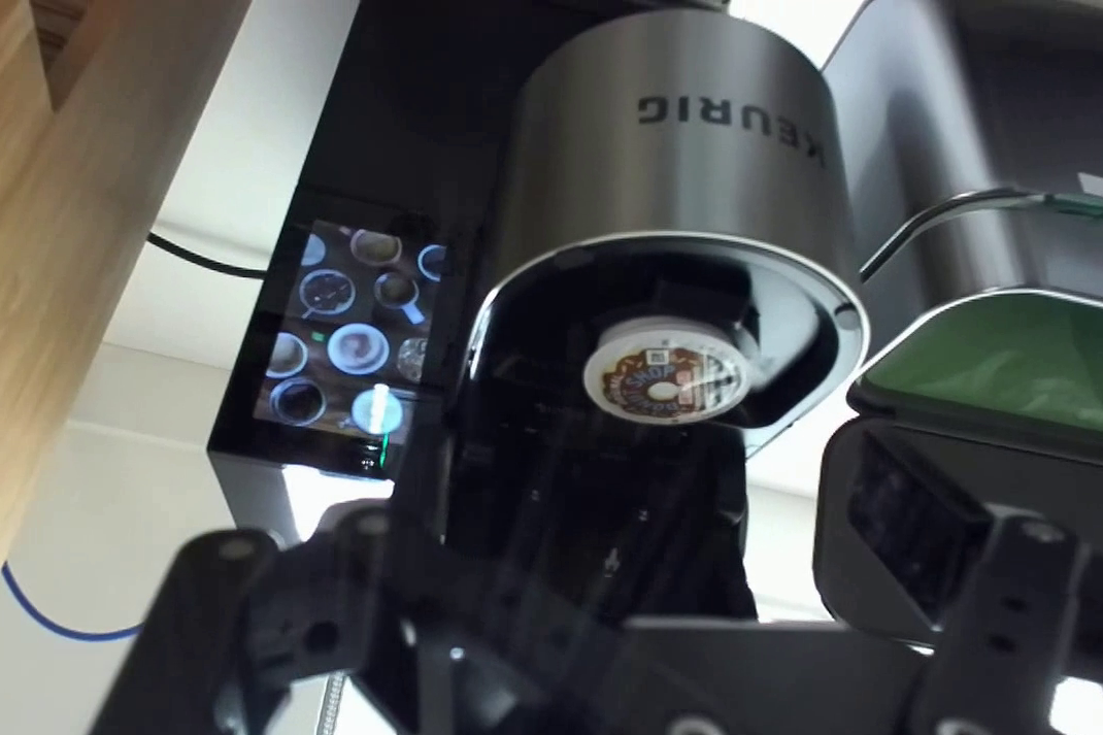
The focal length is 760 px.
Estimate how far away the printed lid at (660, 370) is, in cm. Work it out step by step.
Actual size ~ 5.0 cm
Edge pixels: (588, 360), (751, 384)
Size in the image = sqrt((751 - 588)**2 + (384 - 360)**2) = 165 px
Depth = focal length * actual size / size in the image = 760 * 5.0 / 165 = 23.0 cm
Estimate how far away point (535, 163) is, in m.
0.23
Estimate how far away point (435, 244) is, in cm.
32.1
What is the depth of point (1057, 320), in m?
0.42
